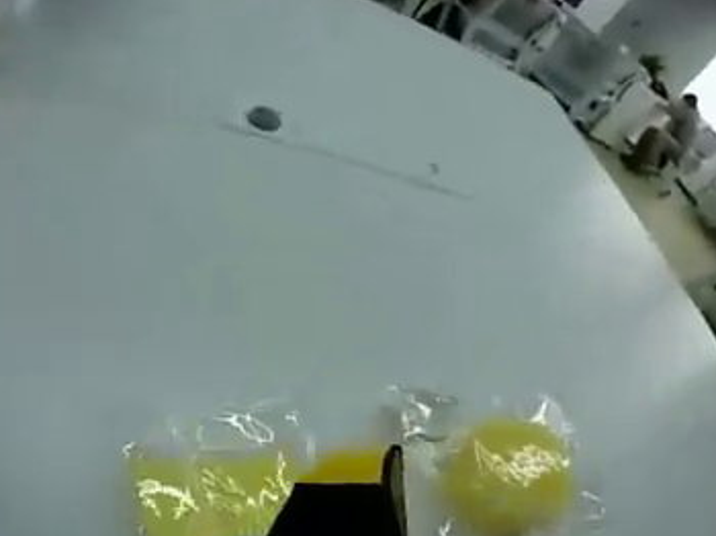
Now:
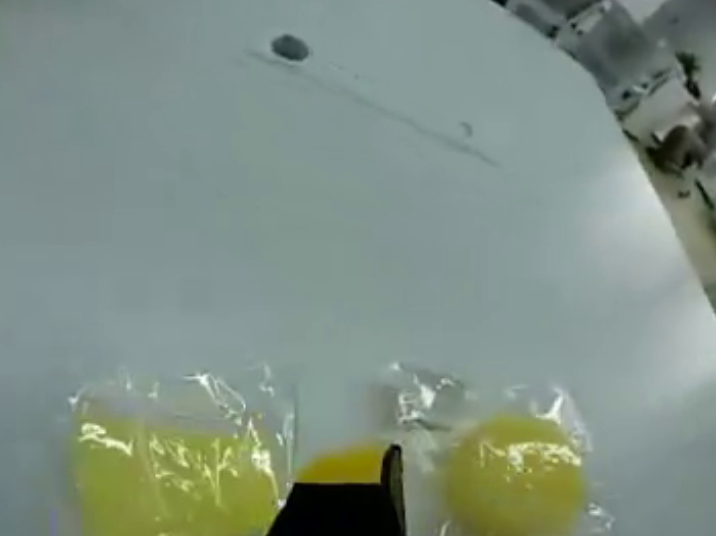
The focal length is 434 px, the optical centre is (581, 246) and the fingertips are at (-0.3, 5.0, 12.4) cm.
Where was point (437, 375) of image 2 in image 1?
[432, 394]
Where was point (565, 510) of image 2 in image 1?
[558, 503]
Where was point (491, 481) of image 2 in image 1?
[489, 482]
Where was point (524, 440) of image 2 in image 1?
[515, 443]
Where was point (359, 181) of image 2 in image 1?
[342, 231]
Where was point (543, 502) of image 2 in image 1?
[537, 497]
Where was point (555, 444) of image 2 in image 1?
[544, 444]
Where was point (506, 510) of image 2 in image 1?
[503, 507]
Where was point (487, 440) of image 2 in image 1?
[482, 445]
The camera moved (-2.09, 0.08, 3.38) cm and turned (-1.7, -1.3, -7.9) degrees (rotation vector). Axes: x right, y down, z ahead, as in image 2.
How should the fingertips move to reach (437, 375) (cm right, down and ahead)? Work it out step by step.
In image 1: (432, 394)
Lens distortion: too large to triangulate
Estimated depth ≈ 25.2 cm
Right of the camera ≈ -9.0 cm
Down from the camera ≈ 8.1 cm
Offset = (right, down, depth) − fingertips = (-9.0, 8.1, 25.2) − (-0.3, 5.0, 12.4) = (-8.7, 3.1, 12.8) cm
If I closed now, would that point be between the fingertips? no
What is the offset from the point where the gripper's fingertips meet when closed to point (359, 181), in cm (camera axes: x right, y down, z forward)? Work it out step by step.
In image 1: (342, 231)
Lens distortion: too large to triangulate
Estimated depth ≈ 29.1 cm
Right of the camera ≈ -16.6 cm
Down from the camera ≈ -4.9 cm
Offset = (right, down, depth) − fingertips = (-16.6, -4.9, 29.1) − (-0.3, 5.0, 12.4) = (-16.3, -9.9, 16.7) cm
If I closed now, would that point be between the fingertips? no
